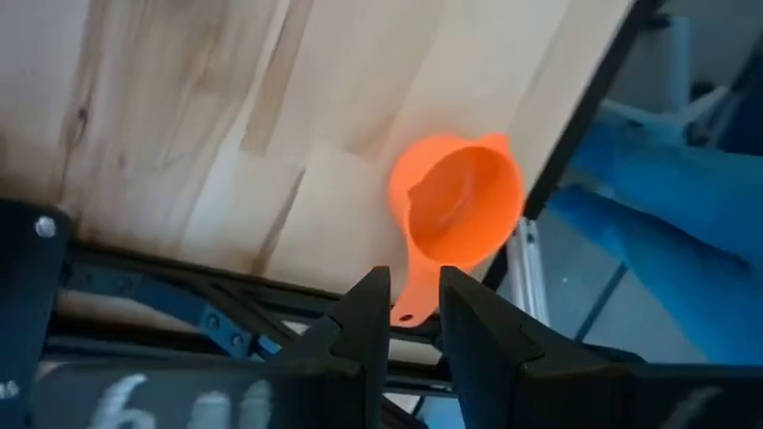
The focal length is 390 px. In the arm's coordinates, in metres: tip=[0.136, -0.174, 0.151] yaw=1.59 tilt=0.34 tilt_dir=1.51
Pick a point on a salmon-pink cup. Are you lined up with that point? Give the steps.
Salmon-pink cup: pixel (459, 204)
Spot straight below the gripper: (315, 159)
Gap right in the picture ≈ 0.110 m
Gap up in the picture ≈ -0.044 m
Picture right, in the arm's axes = (cos(yaw), sin(yaw)) = (cos(1.59), sin(1.59)) = (-0.019, 1.000)
Picture up, in the arm's axes = (-sin(yaw), cos(yaw)) = (-1.000, -0.019)
Move = gap right × picture right + gap up × picture up = 0.110 × (-0.019, 1.000) + (-0.044) × (-1.000, -0.019) = (0.042, 0.111) m
Goal = tip + move = (0.136, -0.174) + (0.042, 0.111) = (0.178, -0.063) m
Length of the move = √(0.042² + 0.111²) = 0.119 m
Lined up (within 0.02 m)? 0.119 ≥ 0.02, so no
